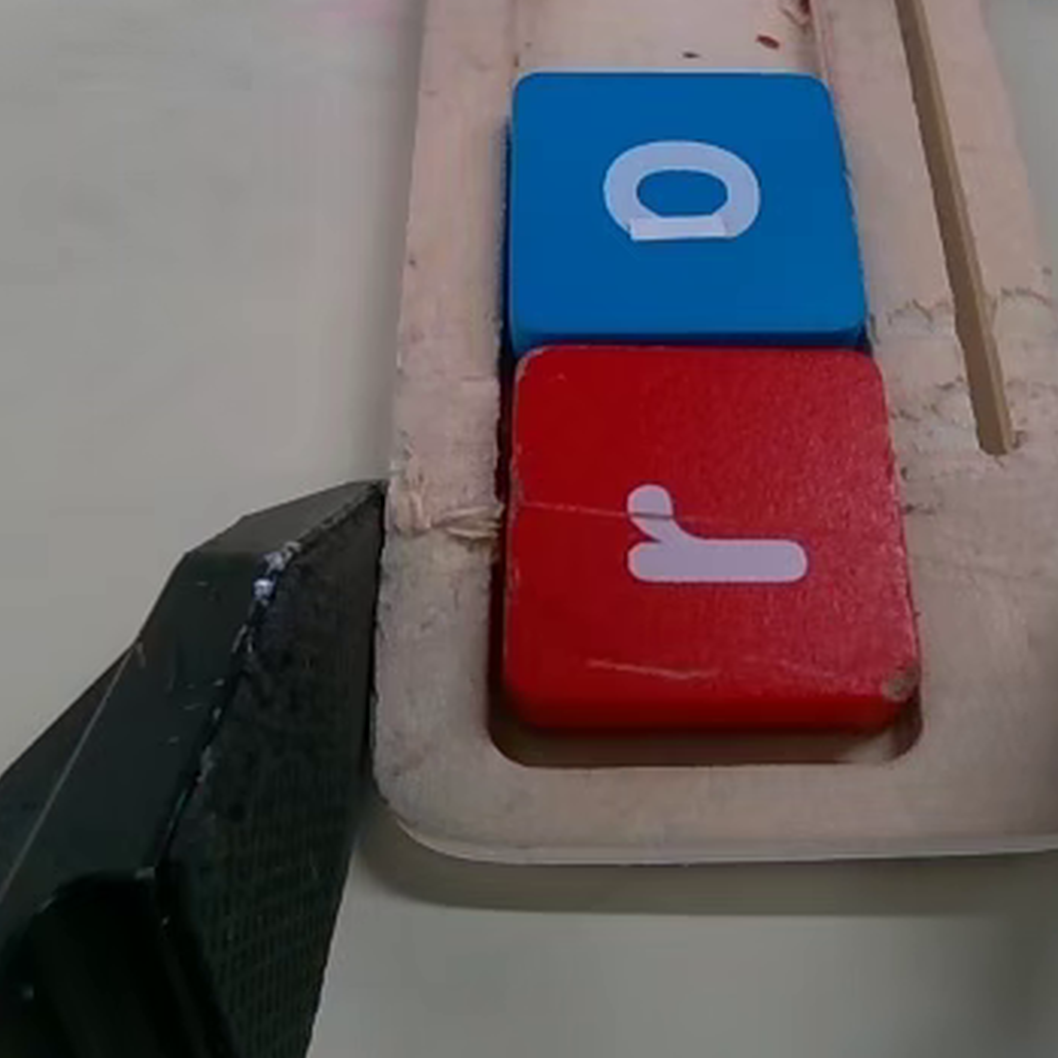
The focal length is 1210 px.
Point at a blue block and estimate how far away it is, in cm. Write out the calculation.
Location: (683, 216)
Endpoints: (511, 214), (850, 204)
Size in pixels = sqrt((850 - 511)^2 + (214 - 204)^2) = 339 px
Actual size: about 3.1 cm
Depth = focal length * actual size / size in pixels = 1210 * 3.1 / 339 = 11.1 cm
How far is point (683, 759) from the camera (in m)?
0.09
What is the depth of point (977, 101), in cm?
12.3
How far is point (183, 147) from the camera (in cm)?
13.1
